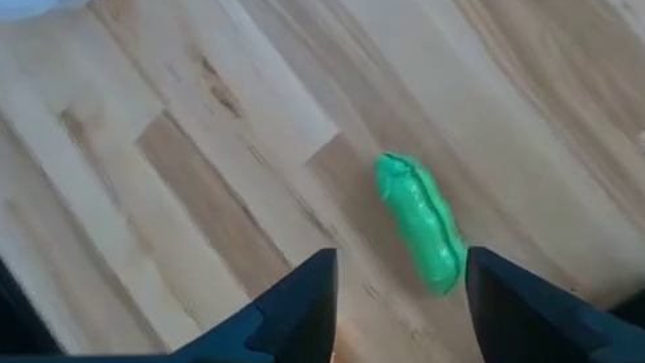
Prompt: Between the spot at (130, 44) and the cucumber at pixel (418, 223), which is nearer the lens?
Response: It looks like the cucumber at pixel (418, 223) is nearer.

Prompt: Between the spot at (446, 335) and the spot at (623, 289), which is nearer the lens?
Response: It looks like the spot at (623, 289) is nearer.

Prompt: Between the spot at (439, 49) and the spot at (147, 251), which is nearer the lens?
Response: It looks like the spot at (439, 49) is nearer.

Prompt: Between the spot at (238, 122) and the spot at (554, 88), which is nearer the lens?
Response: It looks like the spot at (554, 88) is nearer.

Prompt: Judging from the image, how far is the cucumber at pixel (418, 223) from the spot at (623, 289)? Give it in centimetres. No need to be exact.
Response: 12 cm or so.

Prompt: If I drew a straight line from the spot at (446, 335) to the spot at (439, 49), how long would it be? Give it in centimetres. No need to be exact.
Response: Roughly 18 cm.

